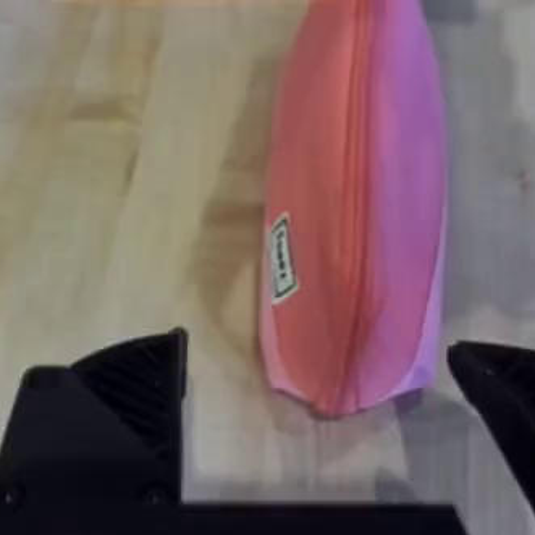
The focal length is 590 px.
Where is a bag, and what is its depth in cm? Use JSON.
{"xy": [349, 309], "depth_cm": 20.8}
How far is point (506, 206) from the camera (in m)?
0.30
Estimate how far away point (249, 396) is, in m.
0.28
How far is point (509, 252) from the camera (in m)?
0.29
